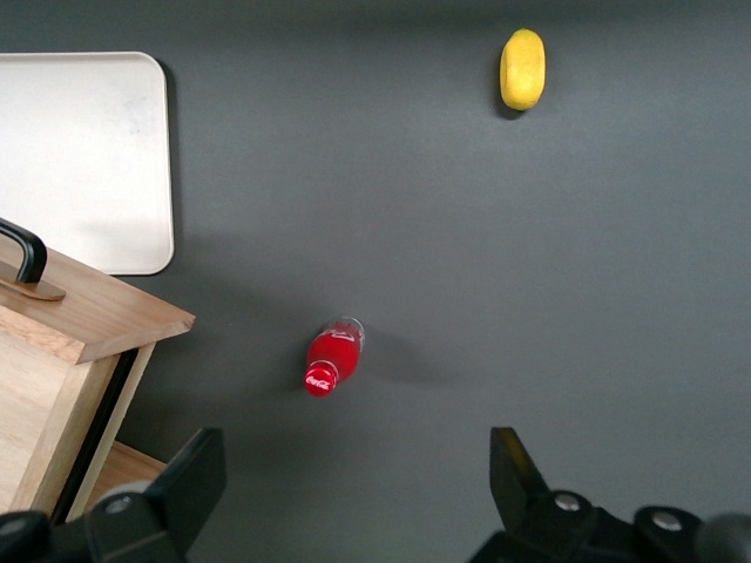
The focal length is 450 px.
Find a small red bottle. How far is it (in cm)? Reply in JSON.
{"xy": [335, 351], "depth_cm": 44.2}
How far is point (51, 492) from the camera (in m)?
0.325
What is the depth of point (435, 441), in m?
0.598
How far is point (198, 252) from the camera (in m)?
0.578
